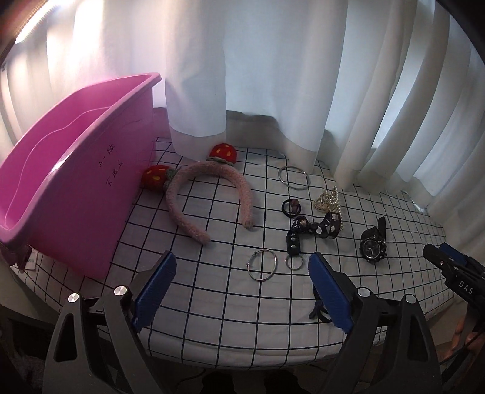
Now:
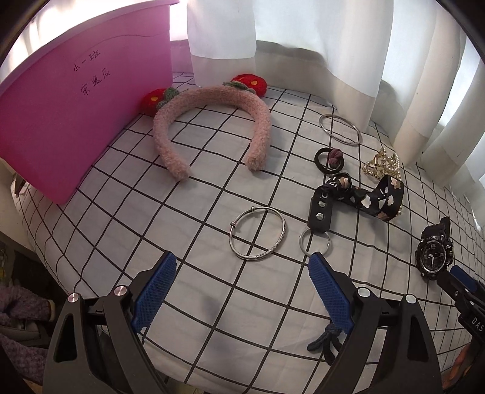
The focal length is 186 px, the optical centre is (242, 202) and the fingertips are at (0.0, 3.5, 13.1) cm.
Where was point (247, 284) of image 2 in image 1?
[266, 294]
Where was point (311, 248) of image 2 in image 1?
[293, 265]
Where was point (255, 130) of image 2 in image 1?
[240, 197]
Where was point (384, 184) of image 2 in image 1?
[328, 216]
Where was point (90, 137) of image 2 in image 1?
[115, 220]
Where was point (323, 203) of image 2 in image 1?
[294, 238]
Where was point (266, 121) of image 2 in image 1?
[248, 191]
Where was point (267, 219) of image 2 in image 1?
[265, 256]
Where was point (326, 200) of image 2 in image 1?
[295, 236]
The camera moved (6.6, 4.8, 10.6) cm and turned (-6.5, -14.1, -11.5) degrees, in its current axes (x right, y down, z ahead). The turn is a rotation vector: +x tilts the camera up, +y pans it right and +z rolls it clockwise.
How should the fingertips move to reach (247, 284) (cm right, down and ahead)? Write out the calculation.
Same point in image 1: (266, 294)
Lens distortion: small
Without the rotation = (266, 294) rotated by (6.5, 14.1, 11.5) degrees = (295, 280)
Shift in x = 295 - 247 = 48 px
Pixels from centre = 295 - 242 = 53 px
Depth = (focal length × move right - pixels from centre × move ahead) / shift = (186 × 6.6 - 53 × 10.6) / 48 = (1227.6 - 561.8) / 48 = 665.8 / 48 = 13.9 cm
Right of the camera ≈ 0.3 cm
Down from the camera ≈ 6.5 cm
From the fingertips = (right, down, depth) - fingertips = (0.3, 6.5, 13.9) - (0.0, 3.5, 13.1) = (0.3, 3.0, 0.8) cm
Between the fingers? no
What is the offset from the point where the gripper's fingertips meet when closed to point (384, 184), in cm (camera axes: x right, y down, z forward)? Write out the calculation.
Same point in image 1: (328, 216)
Lens distortion: too large to triangulate
Depth by eye ≈ 15.6 cm
Right of the camera ≈ 15.2 cm
Down from the camera ≈ -2.0 cm
From the fingertips = (right, down, depth) - fingertips = (15.2, -2.0, 15.6) - (0.0, 3.5, 13.1) = (15.2, -5.5, 2.5) cm
Between the fingers? no
